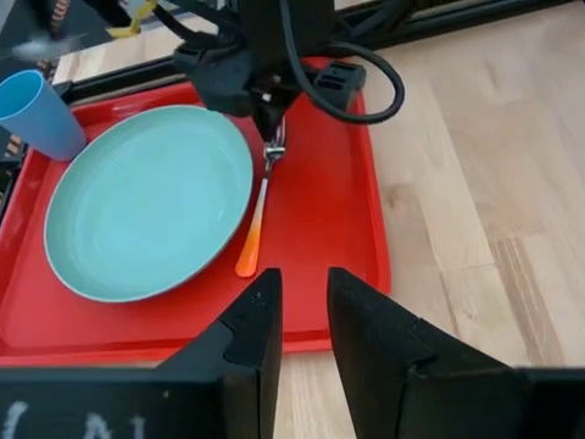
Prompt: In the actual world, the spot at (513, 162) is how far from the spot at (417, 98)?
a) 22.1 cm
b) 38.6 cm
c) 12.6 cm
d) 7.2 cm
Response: c

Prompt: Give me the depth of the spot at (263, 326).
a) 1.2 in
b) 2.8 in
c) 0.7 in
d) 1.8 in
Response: b

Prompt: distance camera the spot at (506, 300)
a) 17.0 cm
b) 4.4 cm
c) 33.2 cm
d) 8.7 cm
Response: c

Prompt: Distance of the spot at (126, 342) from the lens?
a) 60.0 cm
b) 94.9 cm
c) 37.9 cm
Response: c

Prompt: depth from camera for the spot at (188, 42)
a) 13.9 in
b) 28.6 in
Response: a

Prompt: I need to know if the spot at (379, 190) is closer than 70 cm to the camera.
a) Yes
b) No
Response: a

